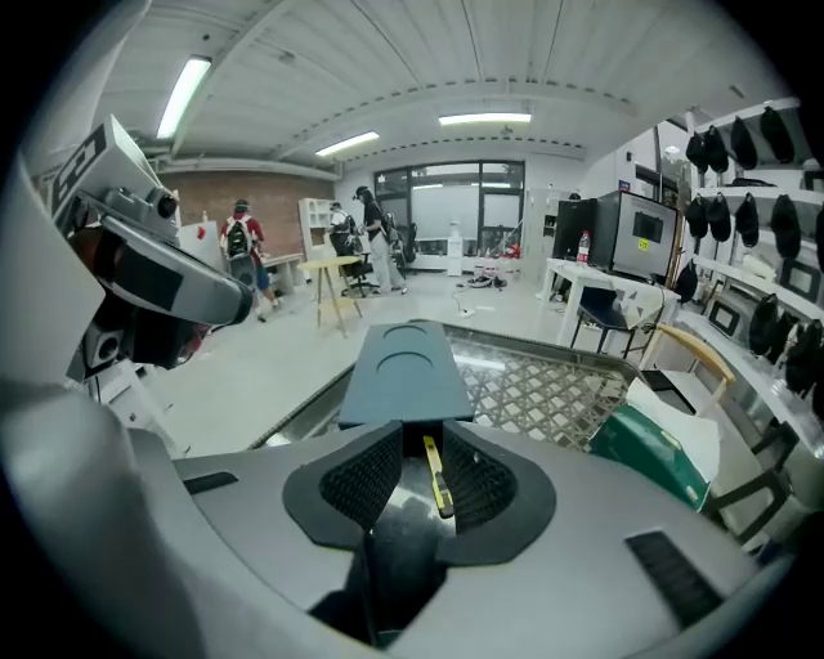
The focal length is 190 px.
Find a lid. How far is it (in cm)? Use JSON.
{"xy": [403, 375], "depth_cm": 26.2}
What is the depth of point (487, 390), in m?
0.337
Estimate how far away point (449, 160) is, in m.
3.356
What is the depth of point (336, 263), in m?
1.516
